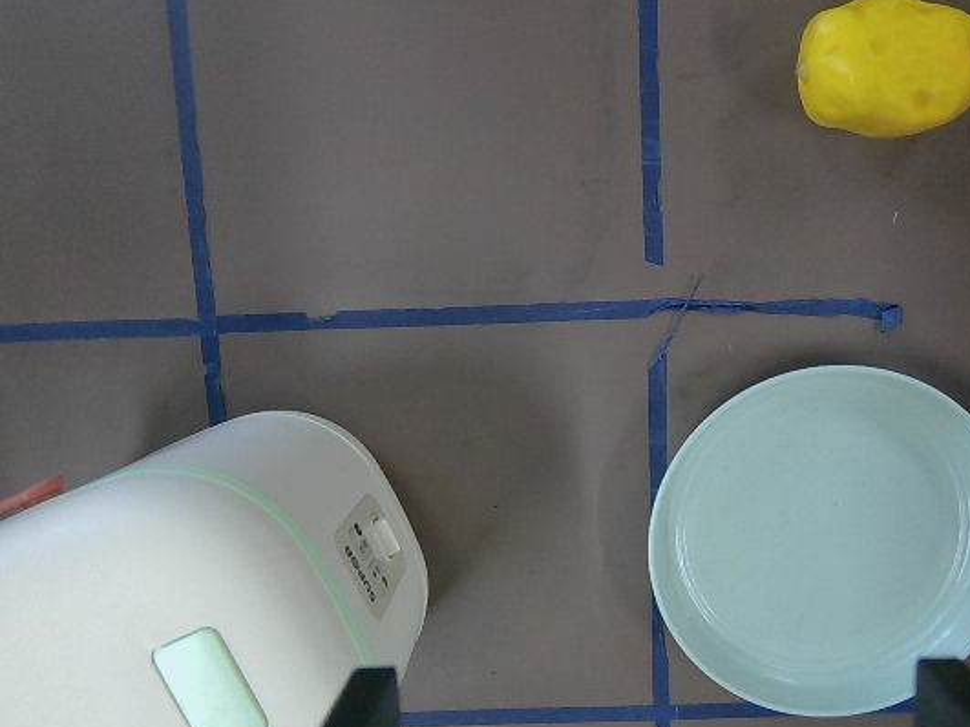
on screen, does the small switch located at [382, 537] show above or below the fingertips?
above
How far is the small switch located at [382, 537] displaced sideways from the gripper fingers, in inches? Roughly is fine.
4 in left
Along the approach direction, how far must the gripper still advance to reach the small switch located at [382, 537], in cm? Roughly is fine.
23 cm
